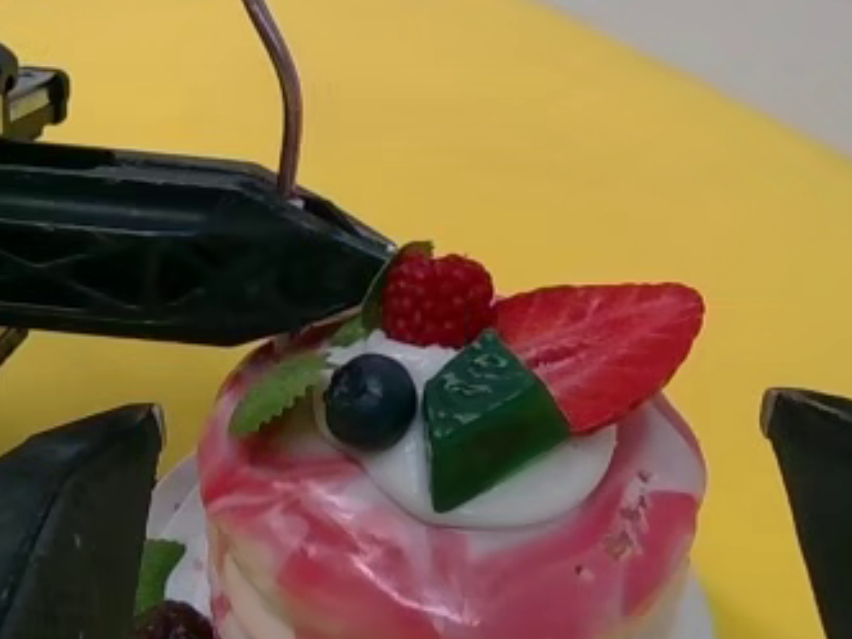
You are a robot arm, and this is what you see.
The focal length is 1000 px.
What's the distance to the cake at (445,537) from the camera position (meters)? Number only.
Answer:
0.144
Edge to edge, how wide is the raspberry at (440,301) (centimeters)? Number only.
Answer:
1.8
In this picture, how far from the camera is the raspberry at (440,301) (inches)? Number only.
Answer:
6.2
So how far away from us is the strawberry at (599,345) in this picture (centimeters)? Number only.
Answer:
15.4
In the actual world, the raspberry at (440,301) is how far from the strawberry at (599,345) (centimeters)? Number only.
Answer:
2.6
